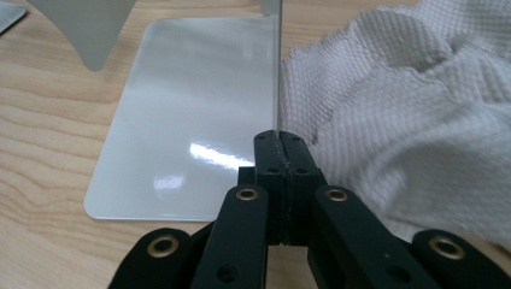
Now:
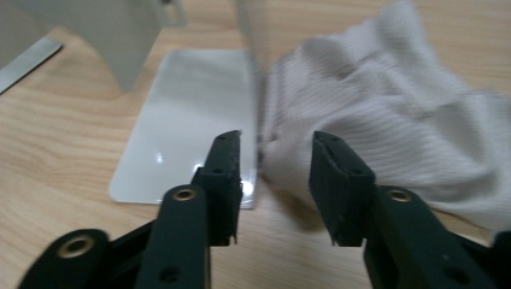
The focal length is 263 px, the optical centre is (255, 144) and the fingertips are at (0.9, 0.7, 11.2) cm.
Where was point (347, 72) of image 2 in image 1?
[432, 62]
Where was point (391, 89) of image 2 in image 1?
[500, 92]
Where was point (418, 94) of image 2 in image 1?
out of view
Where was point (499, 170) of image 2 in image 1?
out of view
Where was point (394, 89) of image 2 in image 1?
[505, 92]
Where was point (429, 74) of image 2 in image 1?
out of view
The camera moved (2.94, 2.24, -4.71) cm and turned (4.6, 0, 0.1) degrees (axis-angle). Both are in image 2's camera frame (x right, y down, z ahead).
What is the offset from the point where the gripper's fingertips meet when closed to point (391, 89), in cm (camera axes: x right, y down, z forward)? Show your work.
Match in image 1: (500, 92)
Lens distortion: small
Corrected for the turn = (500, 92) rotated by (-4.6, 0, -0.1) degrees = (497, 113)
Shift in x = 497 - 391 = 106 px
Pixels from centre = 497 - 255 = 242 px
Depth = (focal length * move right - pixels from centre * move ahead) / shift = (263 * 2.94 - 242 * (-4.71)) / 106 = (773.22 - (-1139.82)) / 106 = 1913.04 / 106 = 18.0 cm
Right of the camera = (x - centre x) * depth / focal length = (391 - 255) * 18.0 / 263 = 9.3 cm
Down from the camera = (y - centre y) * depth / focal length = (89 - 144) * 18.0 / 263 = -3.8 cm
Offset = (right, down, depth) - fingertips = (9.3, -3.8, 18.0) - (0.9, 0.7, 11.2) = (8.4, -4.5, 6.8) cm
Is that point where the fingertips would close? no
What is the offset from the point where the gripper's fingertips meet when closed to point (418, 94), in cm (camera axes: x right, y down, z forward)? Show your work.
Match in image 1: out of view, so can't triangulate
Estimated depth ~ 16.5 cm
Right of the camera ~ 10.4 cm
Down from the camera ~ -3.2 cm
Offset = (right, down, depth) - fingertips = (10.4, -3.2, 16.5) - (0.9, 0.7, 11.2) = (9.5, -3.9, 5.3) cm
Is that point where the fingertips would close? no
